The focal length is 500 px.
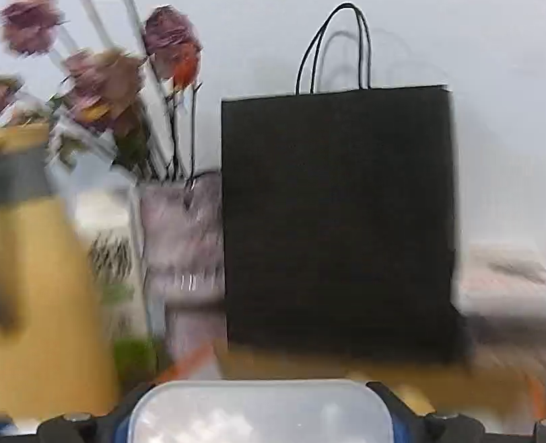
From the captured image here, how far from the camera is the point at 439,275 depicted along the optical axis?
0.456 meters

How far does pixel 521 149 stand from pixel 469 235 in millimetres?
117

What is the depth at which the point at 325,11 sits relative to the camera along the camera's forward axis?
562 mm

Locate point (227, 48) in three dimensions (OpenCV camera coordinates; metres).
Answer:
(-0.058, -0.224, 0.621)

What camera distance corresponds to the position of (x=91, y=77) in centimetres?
46.7

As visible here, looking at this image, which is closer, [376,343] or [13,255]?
[13,255]

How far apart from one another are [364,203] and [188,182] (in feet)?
0.652

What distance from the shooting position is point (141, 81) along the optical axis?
0.505 metres

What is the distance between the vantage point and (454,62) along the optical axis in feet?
1.695

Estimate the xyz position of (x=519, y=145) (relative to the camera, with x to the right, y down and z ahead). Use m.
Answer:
(0.271, -0.089, 0.504)

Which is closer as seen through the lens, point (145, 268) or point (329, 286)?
point (329, 286)

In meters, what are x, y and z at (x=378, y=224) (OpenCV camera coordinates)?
(0.102, 0.002, 0.478)

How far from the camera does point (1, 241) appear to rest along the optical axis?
0.343 m

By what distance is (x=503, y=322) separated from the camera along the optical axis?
43.2 cm

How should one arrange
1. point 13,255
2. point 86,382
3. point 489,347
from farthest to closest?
point 489,347, point 86,382, point 13,255

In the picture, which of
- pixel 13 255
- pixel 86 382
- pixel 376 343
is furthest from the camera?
pixel 376 343

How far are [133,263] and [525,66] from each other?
50.6 cm

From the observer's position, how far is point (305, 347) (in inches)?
21.08

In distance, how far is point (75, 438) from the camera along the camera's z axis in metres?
0.079

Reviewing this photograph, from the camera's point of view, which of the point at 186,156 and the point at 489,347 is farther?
the point at 186,156

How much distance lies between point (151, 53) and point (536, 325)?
1.485 feet

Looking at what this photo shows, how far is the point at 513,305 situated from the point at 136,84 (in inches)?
16.65
